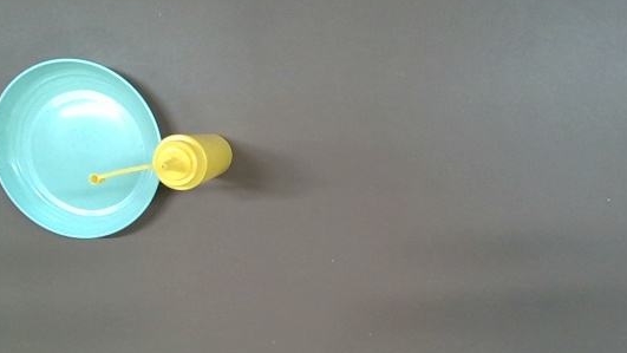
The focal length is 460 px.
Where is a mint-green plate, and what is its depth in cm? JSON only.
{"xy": [72, 122], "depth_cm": 52.2}
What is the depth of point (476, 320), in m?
0.556
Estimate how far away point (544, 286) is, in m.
0.543
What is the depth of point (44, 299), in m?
0.580
